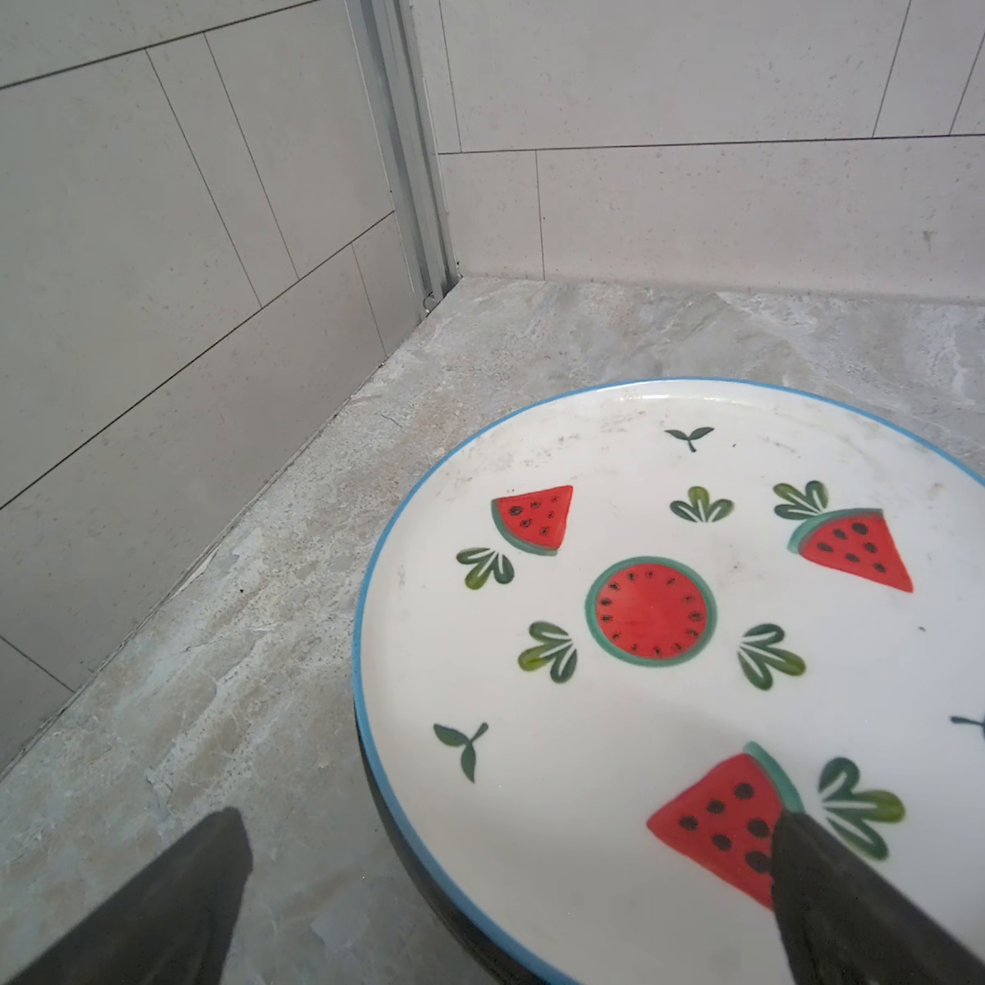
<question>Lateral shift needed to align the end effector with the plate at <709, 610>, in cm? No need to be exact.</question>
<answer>7cm right</answer>
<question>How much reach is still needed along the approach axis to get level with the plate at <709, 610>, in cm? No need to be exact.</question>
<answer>~8cm</answer>
